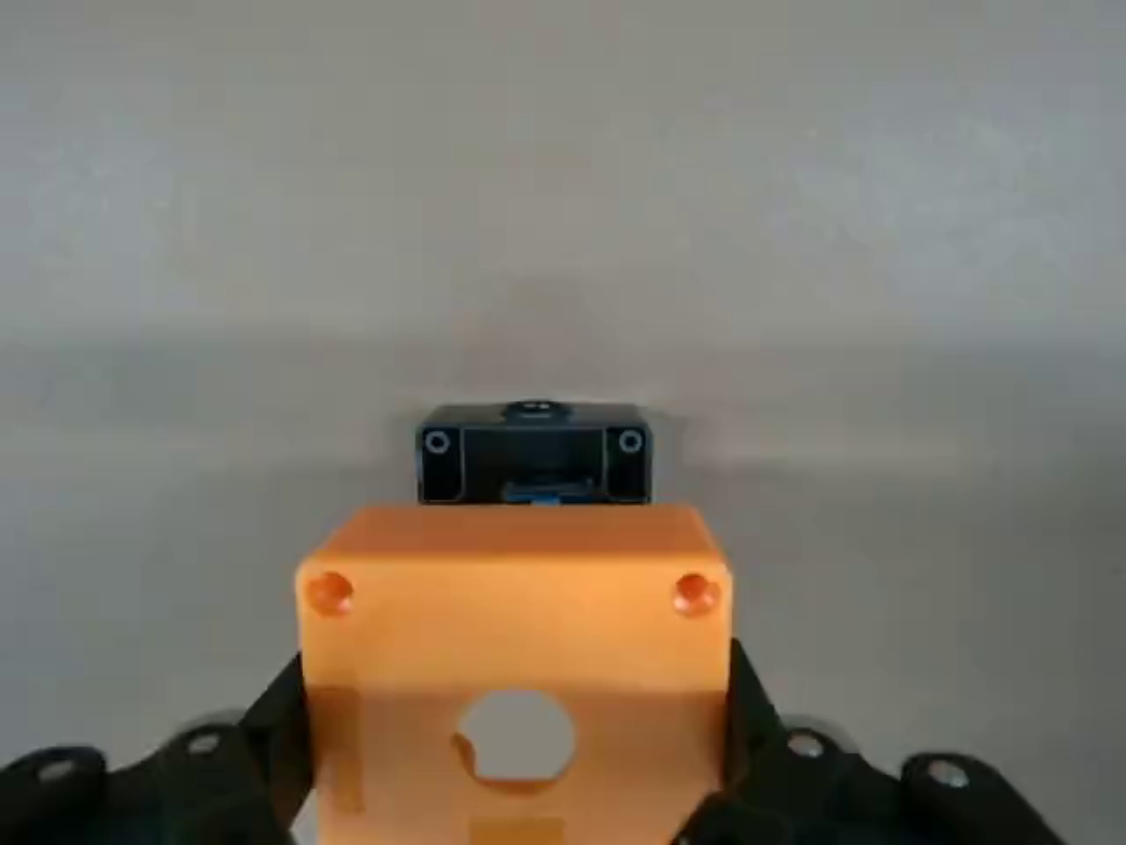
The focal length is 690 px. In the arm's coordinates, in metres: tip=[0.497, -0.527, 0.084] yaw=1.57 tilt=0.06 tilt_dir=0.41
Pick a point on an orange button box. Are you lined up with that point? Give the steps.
Orange button box: at (514, 634)
Where the gripper would land: (540, 531)
Error right in the picture ≈ -0.001 m
Error up in the picture ≈ 0.022 m (measured in the arm's xy plane; from this camera angle, the point appears below the landing spot)
Picture right, in the arm's axes = (cos(yaw), sin(yaw)) = (cos(1.57), sin(1.57)) = (0.001, 1.000)
Picture up, in the arm's axes = (-sin(yaw), cos(yaw)) = (-1.000, 0.001)
Move = error right · picture right + error up · picture up = -0.001 · (0.001, 1.000) + 0.022 · (-1.000, 0.001) = (-0.022, -0.001) m
New position = tip + move = (0.497, -0.527) + (-0.022, -0.001) = (0.475, -0.528) m
Length of the move = √((-0.022)² + (-0.001)²) = 0.022 m
Lined up (within 0.02 m)? 0.022 ≥ 0.02, so no
